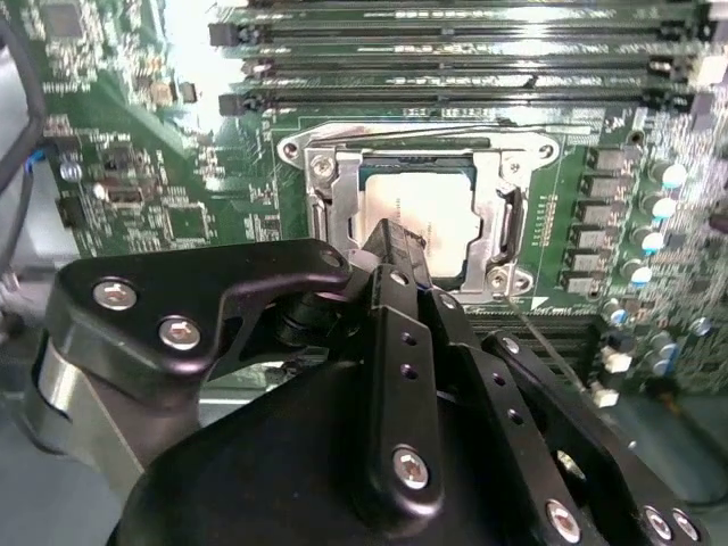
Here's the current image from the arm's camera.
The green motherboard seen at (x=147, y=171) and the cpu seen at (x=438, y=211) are 0.11 m apart.
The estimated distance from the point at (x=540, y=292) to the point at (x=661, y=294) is 0.05 m.
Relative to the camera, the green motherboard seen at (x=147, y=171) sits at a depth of 0.18 m.
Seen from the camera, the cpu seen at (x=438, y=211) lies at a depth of 0.17 m.
